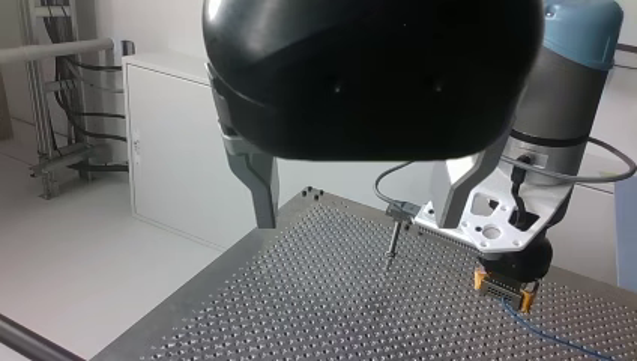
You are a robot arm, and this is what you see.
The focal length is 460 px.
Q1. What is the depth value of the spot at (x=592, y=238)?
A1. Approx. 4.6 ft

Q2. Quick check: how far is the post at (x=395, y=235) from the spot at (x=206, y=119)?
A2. Approx. 3.6 ft

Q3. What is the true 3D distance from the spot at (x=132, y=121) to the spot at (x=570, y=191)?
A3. Approx. 5.9 ft

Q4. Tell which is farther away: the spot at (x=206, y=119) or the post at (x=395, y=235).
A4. The spot at (x=206, y=119)

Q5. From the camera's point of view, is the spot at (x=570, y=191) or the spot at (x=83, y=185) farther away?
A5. The spot at (x=83, y=185)

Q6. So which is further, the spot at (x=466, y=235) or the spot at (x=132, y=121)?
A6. The spot at (x=132, y=121)

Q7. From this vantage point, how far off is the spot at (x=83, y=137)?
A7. Approx. 7.4 ft

